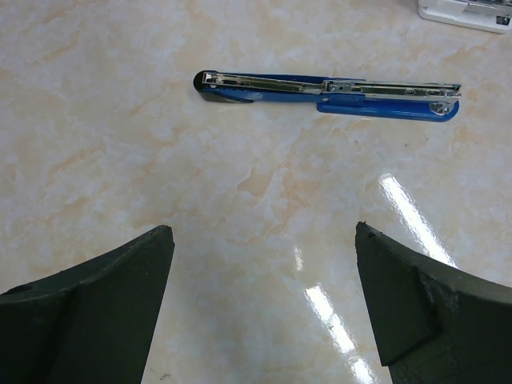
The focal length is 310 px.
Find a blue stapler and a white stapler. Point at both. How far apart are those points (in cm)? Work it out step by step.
Blue stapler: at (430, 102), depth ~ 33.0 cm
White stapler: at (488, 15), depth ~ 34.5 cm
Gap in the image plane ~ 12.4 cm
Depth gap = 34.5 - 33.0 = 1.5 cm
Distance = sqrt(gap in the image plane**2 + depth gap**2) = sqrt(12.4**2 + 1.5**2) = 12.5 cm
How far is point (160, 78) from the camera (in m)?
0.374
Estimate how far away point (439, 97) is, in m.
0.318
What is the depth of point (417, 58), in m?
0.358
